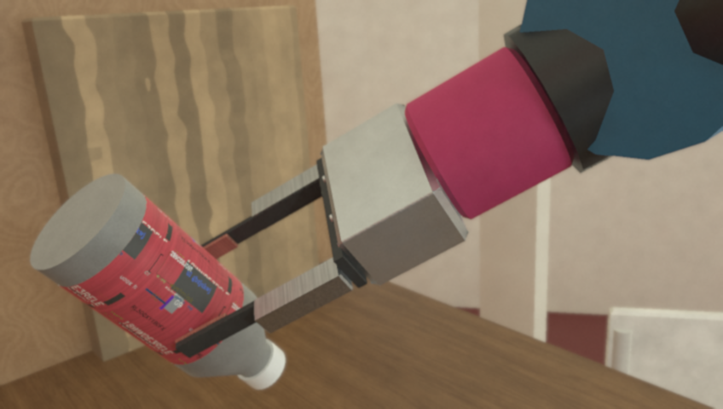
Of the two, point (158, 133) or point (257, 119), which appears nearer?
point (158, 133)

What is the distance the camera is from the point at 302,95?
1011 mm

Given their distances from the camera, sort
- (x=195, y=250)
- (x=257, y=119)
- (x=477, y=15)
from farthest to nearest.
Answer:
(x=477, y=15) → (x=257, y=119) → (x=195, y=250)

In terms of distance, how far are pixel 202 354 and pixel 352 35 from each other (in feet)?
7.867

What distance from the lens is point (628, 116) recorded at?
26.6 centimetres

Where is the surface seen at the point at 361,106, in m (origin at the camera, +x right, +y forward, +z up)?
(-0.002, 2.687, 0.431)

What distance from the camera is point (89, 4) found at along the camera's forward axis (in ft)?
2.663

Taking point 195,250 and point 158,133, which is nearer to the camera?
point 195,250

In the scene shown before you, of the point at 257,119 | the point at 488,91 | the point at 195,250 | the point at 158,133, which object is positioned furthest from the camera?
the point at 257,119

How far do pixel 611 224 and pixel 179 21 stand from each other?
220.1cm

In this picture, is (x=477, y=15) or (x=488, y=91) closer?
(x=488, y=91)

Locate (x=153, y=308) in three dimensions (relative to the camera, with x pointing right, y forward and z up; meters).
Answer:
(-0.107, 0.316, -0.054)

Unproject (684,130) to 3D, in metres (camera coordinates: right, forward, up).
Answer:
(0.132, 0.252, 0.030)

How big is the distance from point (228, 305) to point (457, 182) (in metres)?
0.148

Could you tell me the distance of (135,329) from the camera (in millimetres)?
324

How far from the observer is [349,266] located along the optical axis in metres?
0.300

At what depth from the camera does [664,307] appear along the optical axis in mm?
2643

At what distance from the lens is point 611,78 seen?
0.267 meters

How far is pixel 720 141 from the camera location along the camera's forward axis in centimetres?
239.5

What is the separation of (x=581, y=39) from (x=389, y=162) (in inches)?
4.16

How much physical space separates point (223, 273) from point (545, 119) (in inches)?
7.66

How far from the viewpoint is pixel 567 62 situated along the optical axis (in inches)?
10.64

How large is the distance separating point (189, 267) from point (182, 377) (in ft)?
1.791
